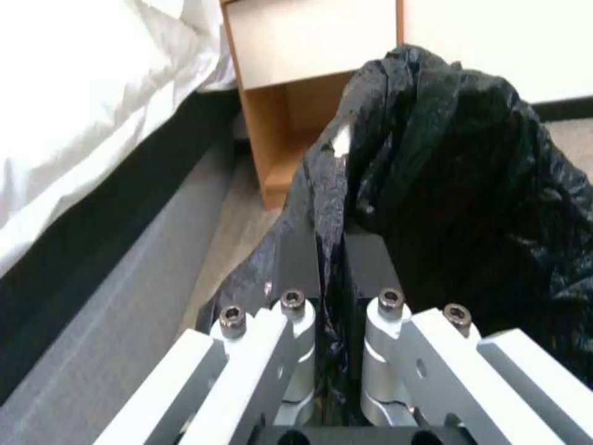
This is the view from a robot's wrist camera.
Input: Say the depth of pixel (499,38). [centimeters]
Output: 85.1 cm.
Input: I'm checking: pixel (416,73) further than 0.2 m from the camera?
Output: Nope.
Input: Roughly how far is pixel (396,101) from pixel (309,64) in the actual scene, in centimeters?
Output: 57.5 cm.
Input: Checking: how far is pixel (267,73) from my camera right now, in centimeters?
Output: 72.3 cm.
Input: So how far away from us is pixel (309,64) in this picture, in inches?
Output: 27.1 in.
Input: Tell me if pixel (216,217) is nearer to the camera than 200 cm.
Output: Yep.
